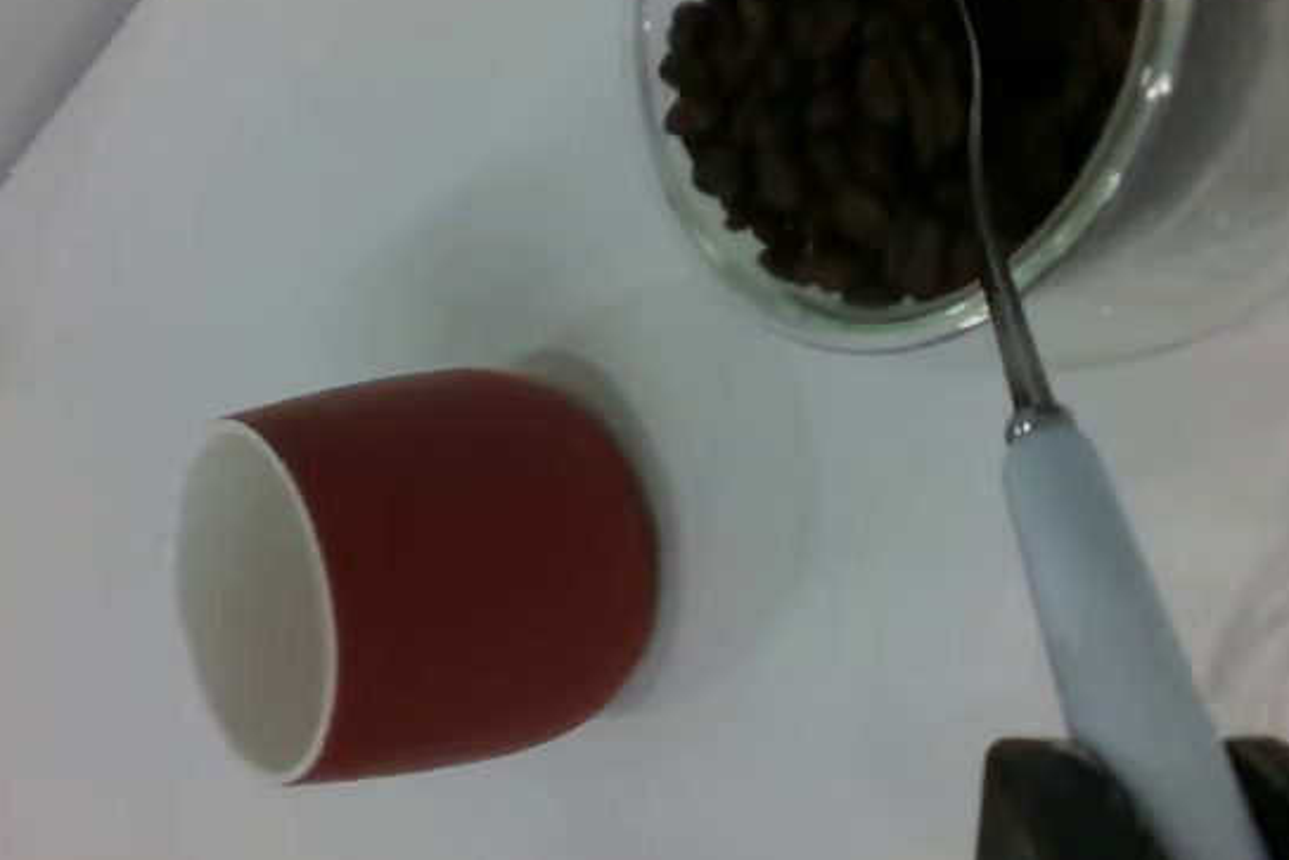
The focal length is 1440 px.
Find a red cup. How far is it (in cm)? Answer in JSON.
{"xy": [413, 557], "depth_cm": 29.0}
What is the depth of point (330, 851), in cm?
48.2
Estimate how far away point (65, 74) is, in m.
0.59
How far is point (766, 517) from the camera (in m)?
0.31
